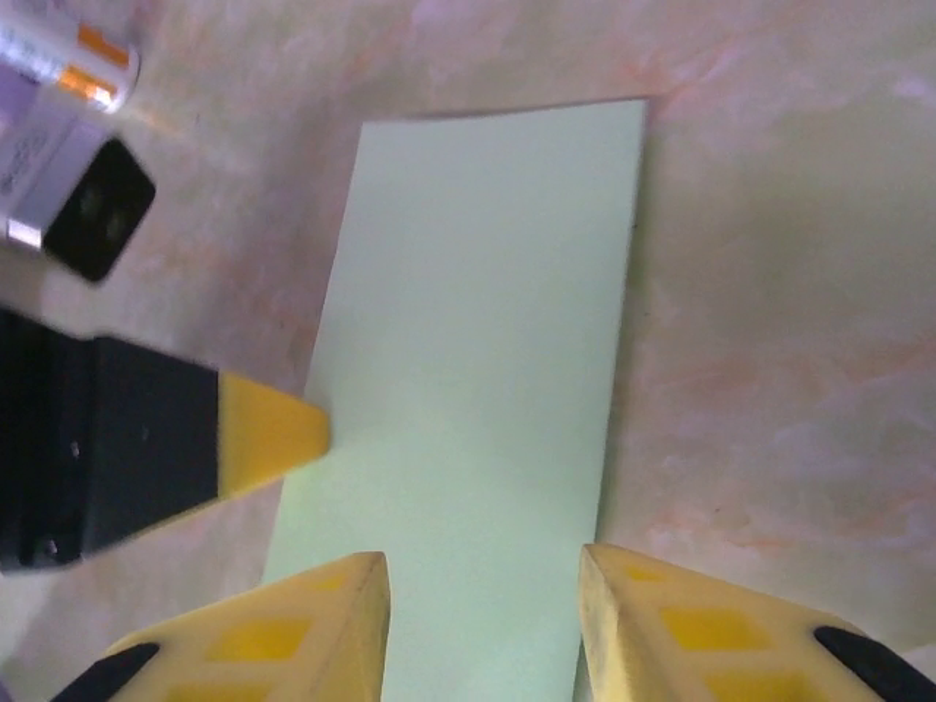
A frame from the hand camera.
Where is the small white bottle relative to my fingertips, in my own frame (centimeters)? left 27.0 cm, then up 9.1 cm, then forward 34.2 cm
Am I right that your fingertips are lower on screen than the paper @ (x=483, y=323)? yes
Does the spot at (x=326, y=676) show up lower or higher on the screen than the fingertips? lower
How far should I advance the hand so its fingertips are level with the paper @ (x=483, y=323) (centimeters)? 11.4 cm
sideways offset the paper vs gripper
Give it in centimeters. right 0.2 cm
